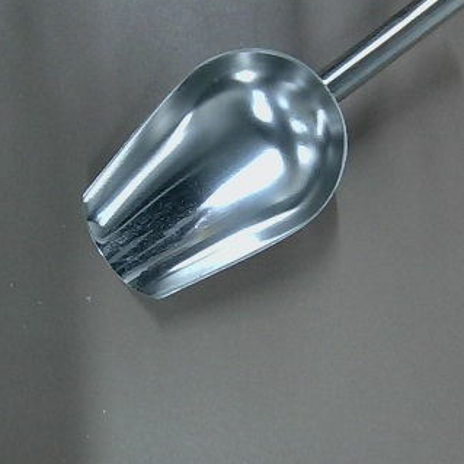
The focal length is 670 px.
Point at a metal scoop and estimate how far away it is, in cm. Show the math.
Location: (236, 162)
Opposite edges: (232, 53), (344, 165)
Apparent size = √((344 - 232)² + (165 - 53)²) = 158 px
Actual size ≈ 8.1 cm
Distance from the camera = focal length × actual size / apparent size = 670 × 8.1 / 158 = 34.3 cm
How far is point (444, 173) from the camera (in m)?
0.381
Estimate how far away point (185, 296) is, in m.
0.378
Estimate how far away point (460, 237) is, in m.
0.380
